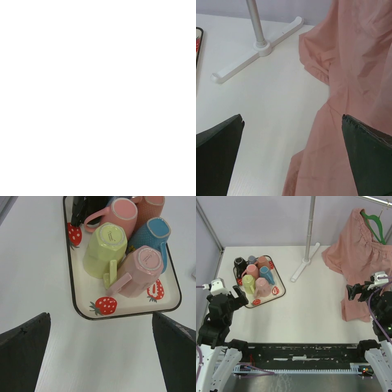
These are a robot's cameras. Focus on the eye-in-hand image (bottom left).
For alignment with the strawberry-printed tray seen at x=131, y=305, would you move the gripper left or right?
Right
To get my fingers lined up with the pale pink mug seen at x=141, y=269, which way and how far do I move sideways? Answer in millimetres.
Right: 73 millimetres
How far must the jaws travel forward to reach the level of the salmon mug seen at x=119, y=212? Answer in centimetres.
About 27.2 centimetres
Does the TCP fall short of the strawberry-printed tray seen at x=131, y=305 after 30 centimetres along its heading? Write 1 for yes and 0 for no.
0
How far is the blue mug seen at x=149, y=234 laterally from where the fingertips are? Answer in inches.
Right: 3.9 inches
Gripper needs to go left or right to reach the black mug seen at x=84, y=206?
Left
